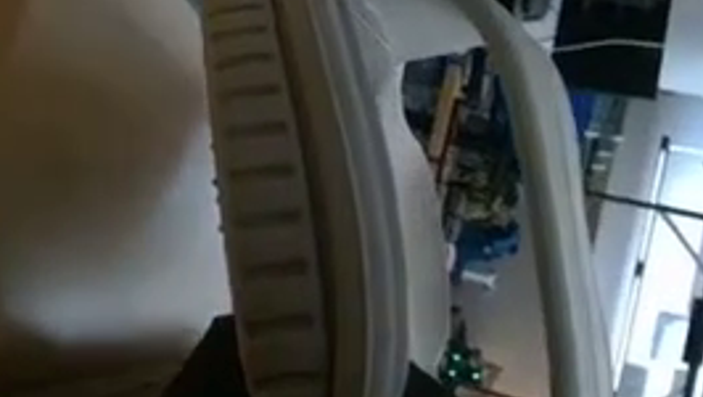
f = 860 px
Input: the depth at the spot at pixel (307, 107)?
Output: 8.9 cm
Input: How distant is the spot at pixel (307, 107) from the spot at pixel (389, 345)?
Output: 2.6 cm
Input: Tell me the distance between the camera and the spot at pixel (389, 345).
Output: 8.2 cm
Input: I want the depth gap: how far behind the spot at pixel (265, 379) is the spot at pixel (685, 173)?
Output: 425.4 cm
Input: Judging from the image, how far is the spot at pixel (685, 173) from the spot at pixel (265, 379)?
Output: 453.4 cm
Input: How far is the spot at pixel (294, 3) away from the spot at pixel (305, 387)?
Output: 4.1 cm
